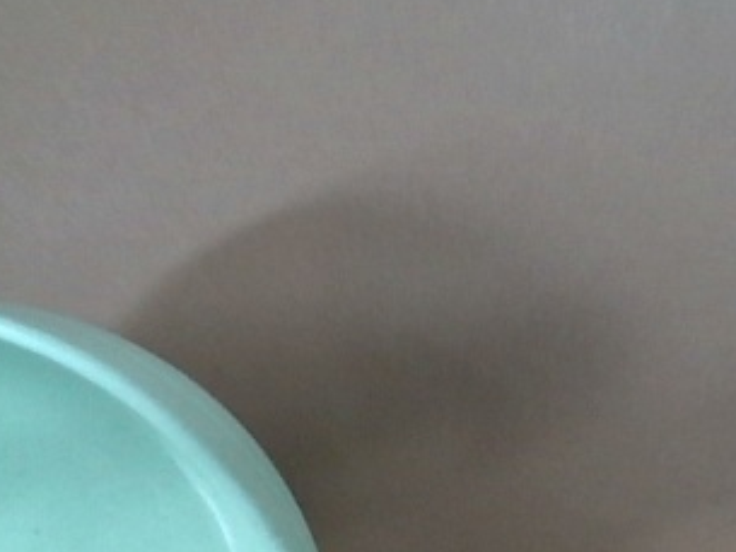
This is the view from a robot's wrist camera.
Input: How far back from the lens is the surface at (x=556, y=459) in centimetres? Leave out the unit.
Output: 22.1
Input: At what distance from the camera does the surface at (x=679, y=372) appear in centimetres? Leave out the unit.
Output: 21.4
Input: Compare the depth of the surface at (x=129, y=90) and the surface at (x=3, y=423). Which is farther?
Output: surface at (x=129, y=90)
Input: Give the range difference of the surface at (x=317, y=333) relative to the surface at (x=203, y=490). Measure in centimetres. Leave out the unit.
Output: 4.4
Input: Work out how far the surface at (x=3, y=423) is from the surface at (x=556, y=459). Measure in centimetres. Leave out the unit.
Output: 12.3
Input: Estimate the real-world distance between the surface at (x=556, y=480) and the surface at (x=203, y=490). Measure in centimetres. Leave out the unit.
Output: 8.8
